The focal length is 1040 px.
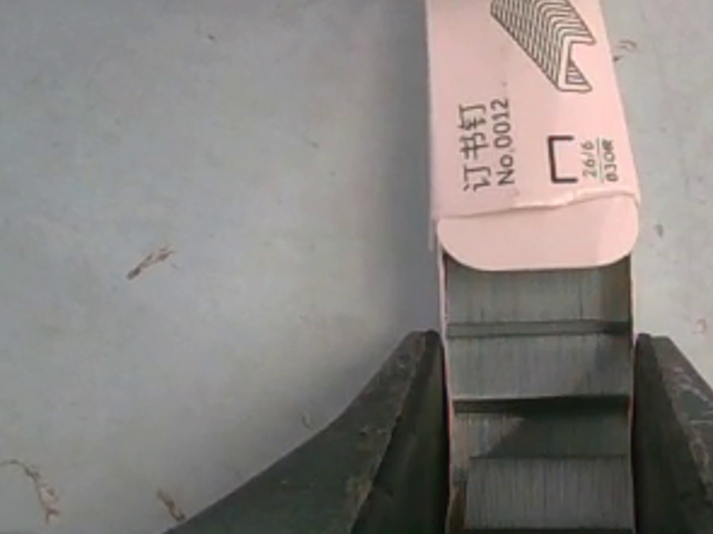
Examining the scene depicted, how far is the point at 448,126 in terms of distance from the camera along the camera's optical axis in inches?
5.77

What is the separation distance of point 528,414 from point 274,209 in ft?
0.175

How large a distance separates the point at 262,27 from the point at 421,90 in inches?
1.17

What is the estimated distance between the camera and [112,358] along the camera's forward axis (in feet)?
0.533

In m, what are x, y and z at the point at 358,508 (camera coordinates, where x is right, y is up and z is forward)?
(0.001, -0.020, 0.088)

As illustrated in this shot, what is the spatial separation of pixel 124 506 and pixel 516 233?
6.7 centimetres

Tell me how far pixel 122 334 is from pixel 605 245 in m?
0.073

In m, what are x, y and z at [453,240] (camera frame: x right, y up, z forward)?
(0.014, 0.004, 0.143)

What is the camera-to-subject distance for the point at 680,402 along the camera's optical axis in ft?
0.357

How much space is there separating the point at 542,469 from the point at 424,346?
0.075ft

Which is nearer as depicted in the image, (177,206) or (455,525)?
(455,525)

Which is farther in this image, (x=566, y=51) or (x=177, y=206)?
(x=177, y=206)

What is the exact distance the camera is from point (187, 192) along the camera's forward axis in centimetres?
17.1

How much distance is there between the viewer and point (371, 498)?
0.090m

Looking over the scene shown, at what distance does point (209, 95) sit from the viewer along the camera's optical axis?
176 millimetres

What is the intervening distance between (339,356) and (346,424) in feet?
0.152

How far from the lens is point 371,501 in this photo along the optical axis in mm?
90

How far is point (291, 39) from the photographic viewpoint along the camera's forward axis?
17.8 cm

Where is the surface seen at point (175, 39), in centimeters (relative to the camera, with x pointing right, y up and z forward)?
(-2.9, 3.8, 18.1)

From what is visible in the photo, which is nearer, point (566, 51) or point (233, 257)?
point (566, 51)

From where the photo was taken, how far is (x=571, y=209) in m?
0.140
